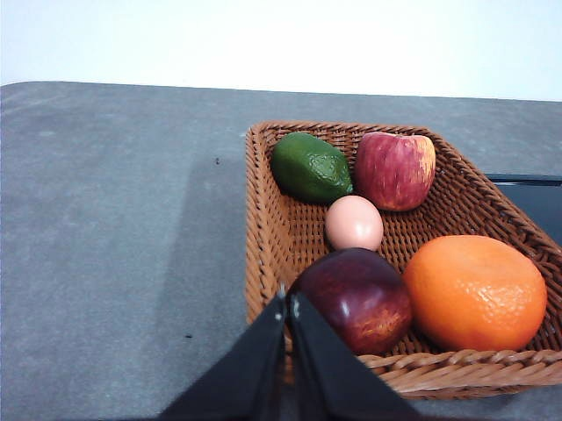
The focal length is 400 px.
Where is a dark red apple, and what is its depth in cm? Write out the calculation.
Location: (352, 285)
Edge pixels: (317, 261), (403, 335)
Size in pixels = sqrt((403 - 317)^2 + (335 - 261)^2) = 113 px
True size: about 5.8 cm
Depth = focal length * true size / size in pixels = 400 * 5.8 / 113 = 20.5 cm
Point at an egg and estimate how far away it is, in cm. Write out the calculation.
Location: (354, 221)
Edge pixels: (325, 222), (382, 223)
Size in pixels = sqrt((382 - 325)^2 + (223 - 222)^2) = 57 px
True size: about 4.3 cm
Depth = focal length * true size / size in pixels = 400 * 4.3 / 57 = 30.2 cm
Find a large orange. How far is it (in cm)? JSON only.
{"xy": [479, 293], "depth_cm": 21.0}
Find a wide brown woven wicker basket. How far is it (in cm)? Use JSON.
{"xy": [465, 203], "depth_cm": 33.0}
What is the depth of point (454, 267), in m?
0.223
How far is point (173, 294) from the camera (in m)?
0.284
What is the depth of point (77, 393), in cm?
21.8
